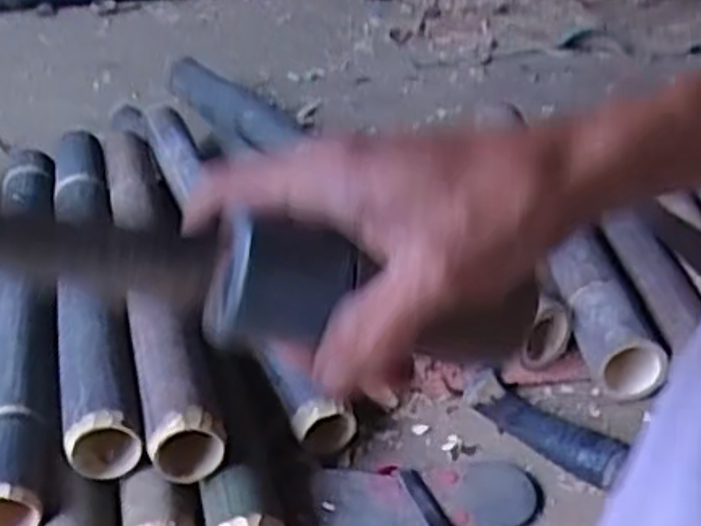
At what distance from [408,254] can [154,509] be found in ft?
1.749

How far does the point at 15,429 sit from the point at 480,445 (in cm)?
39.8

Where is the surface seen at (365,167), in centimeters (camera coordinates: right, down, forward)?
(0.4, -2.8, 27.1)

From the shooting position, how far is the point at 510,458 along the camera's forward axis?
2.705 feet

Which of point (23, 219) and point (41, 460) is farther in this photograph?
point (23, 219)

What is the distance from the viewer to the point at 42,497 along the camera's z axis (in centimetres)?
72.4

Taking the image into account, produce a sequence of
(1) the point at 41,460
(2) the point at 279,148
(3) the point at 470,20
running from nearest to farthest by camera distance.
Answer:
(1) the point at 41,460, (2) the point at 279,148, (3) the point at 470,20

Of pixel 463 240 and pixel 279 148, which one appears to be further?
pixel 279 148

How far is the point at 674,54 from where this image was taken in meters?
1.715

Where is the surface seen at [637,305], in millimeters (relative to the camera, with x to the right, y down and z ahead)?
(279, 41, 881)

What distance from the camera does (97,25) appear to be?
217.2cm

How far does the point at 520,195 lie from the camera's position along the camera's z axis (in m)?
0.261

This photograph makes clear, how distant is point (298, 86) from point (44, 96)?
50.6cm

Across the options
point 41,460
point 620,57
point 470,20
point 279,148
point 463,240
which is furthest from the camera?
point 470,20

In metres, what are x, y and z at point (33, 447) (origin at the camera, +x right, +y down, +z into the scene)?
(-0.257, 0.150, 0.760)

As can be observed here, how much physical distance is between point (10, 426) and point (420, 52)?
141.3cm

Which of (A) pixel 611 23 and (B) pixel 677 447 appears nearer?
(B) pixel 677 447

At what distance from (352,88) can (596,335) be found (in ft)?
3.211

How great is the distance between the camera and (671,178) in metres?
0.282

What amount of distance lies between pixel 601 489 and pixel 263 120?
33.76 inches

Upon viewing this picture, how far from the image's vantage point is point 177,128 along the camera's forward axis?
4.177ft

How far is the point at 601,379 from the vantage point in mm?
860

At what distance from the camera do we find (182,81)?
5.589 feet
